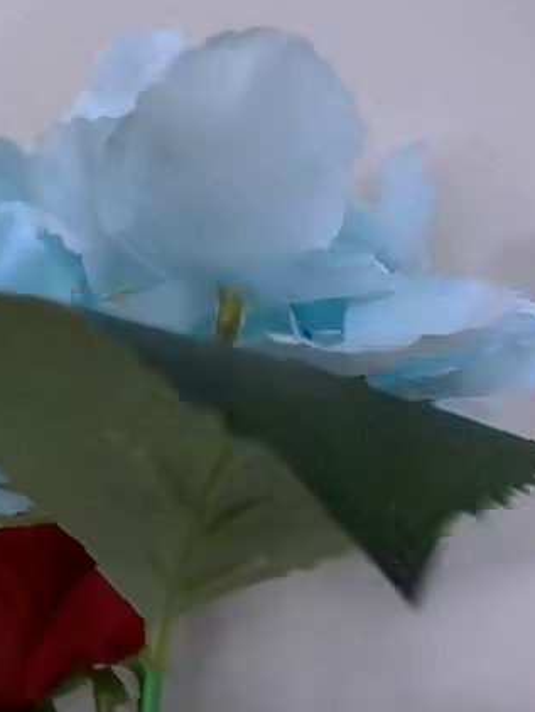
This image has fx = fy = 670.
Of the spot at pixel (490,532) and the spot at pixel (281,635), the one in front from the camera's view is the spot at pixel (490,532).
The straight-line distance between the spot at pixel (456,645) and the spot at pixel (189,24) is 0.182 metres.
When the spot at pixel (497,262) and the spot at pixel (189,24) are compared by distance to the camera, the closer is the spot at pixel (497,262).
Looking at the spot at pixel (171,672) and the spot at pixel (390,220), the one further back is the spot at pixel (171,672).
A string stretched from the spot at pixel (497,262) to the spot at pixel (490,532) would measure 0.063 metres.
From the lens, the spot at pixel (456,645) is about 0.158 metres away.
